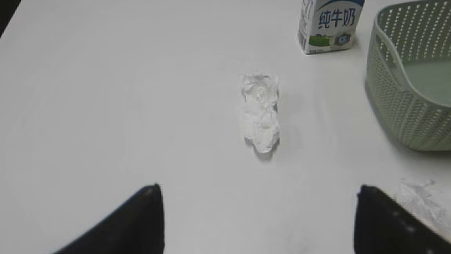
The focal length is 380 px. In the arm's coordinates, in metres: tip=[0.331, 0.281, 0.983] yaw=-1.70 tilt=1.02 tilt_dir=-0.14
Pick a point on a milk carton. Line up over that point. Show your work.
Milk carton: pixel (334, 6)
Where the gripper would land: below the picture
Offset right in the picture ≈ 0.096 m
Offset up in the picture ≈ 0.321 m
Picture right, in the arm's axes = (cos(yaw), sin(yaw)) = (cos(-1.70), sin(-1.70)) = (-0.129, -0.992)
Picture up, in the arm's axes = (-sin(yaw), cos(yaw)) = (0.992, -0.129)
Move = offset right × picture right + offset up × picture up = 0.096 × (-0.129, -0.992) + 0.321 × (0.992, -0.129) = (0.306, -0.137) m
Goal = tip + move = (0.331, 0.281) + (0.306, -0.137) = (0.637, 0.144) m
Distance to move = √(0.306² + (-0.137)²) = 0.335 m
Lined up before the move (within 0.02 m)? 0.335 ≥ 0.02, so no
